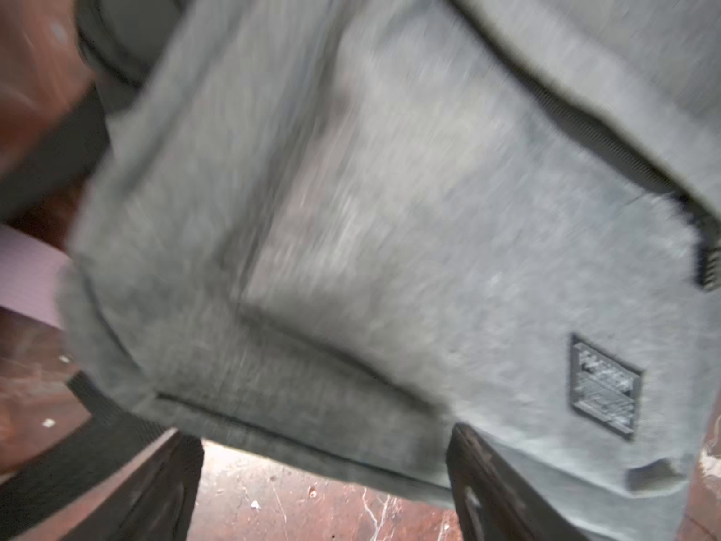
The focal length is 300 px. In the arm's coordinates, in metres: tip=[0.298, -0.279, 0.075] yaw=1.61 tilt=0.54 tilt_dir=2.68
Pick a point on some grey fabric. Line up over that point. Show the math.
Grey fabric: at (426, 294)
Where the gripper would land: (291, 377)
Error right in the picture ≈ 0.039 m
Error up in the picture ≈ 0.043 m
Picture right, in the arm's axes = (cos(yaw), sin(yaw)) = (cos(1.61), sin(1.61)) = (-0.039, 0.999)
Picture up, in the arm's axes = (-sin(yaw), cos(yaw)) = (-0.999, -0.039)
Move = error right · picture right + error up · picture up = 0.039 · (-0.039, 0.999) + 0.043 · (-0.999, -0.039) = (-0.044, 0.037) m
New position = tip + move = (0.298, -0.279) + (-0.044, 0.037) = (0.254, -0.242) m
Length of the move = √((-0.044)² + 0.037²) = 0.057 m
Lined up before moving (within 0.02 m)? 0.057 ≥ 0.02, so no
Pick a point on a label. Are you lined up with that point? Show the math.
Label: at (604, 380)
Where the gripper would land: (291, 377)
Error right in the picture ≈ 0.124 m
Error up in the picture ≈ 0.006 m
Picture right, in the arm's axes = (cos(yaw), sin(yaw)) = (cos(1.61), sin(1.61)) = (-0.039, 0.999)
Picture up, in the arm's axes = (-sin(yaw), cos(yaw)) = (-0.999, -0.039)
Move = error right · picture right + error up · picture up = 0.124 · (-0.039, 0.999) + 0.006 · (-0.999, -0.039) = (-0.011, 0.124) m
New position = tip + move = (0.298, -0.279) + (-0.011, 0.124) = (0.287, -0.155) m
Length of the move = √((-0.011)² + 0.124²) = 0.124 m
Lined up (within 0.02 m)? 0.124 ≥ 0.02, so no
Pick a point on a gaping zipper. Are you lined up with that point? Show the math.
Gaping zipper: at (580, 125)
Where the gripper would land: (291, 377)
Error right in the picture ≈ 0.114 m
Error up in the picture ≈ 0.109 m
Picture right, in the arm's axes = (cos(yaw), sin(yaw)) = (cos(1.61), sin(1.61)) = (-0.039, 0.999)
Picture up, in the arm's axes = (-sin(yaw), cos(yaw)) = (-0.999, -0.039)
Move = error right · picture right + error up · picture up = 0.114 · (-0.039, 0.999) + 0.109 · (-0.999, -0.039) = (-0.113, 0.110) m
New position = tip + move = (0.298, -0.279) + (-0.113, 0.110) = (0.185, -0.169) m
Length of the move = √((-0.113)² + 0.110²) = 0.158 m
Lined up (within 0.02 m)? 0.158 ≥ 0.02, so no
